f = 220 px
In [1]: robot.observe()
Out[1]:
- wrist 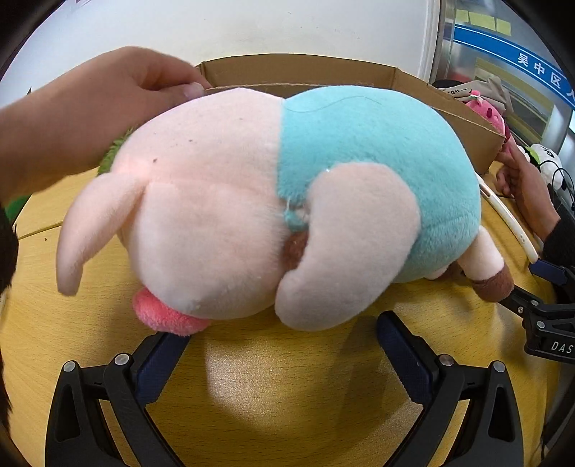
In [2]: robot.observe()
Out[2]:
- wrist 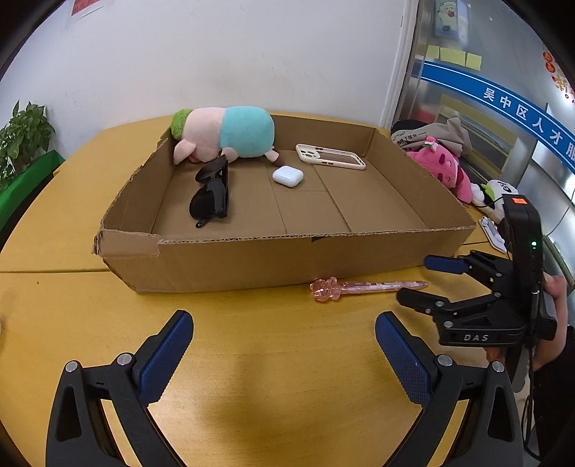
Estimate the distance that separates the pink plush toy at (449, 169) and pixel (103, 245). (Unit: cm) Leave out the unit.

62.3

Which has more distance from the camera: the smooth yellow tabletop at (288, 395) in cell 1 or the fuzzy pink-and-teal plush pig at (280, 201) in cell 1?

smooth yellow tabletop

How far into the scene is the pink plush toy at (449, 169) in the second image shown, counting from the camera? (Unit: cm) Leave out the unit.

39.4

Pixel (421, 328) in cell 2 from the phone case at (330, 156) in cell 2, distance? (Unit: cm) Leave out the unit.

37.1

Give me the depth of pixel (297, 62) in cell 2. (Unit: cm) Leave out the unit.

63.9

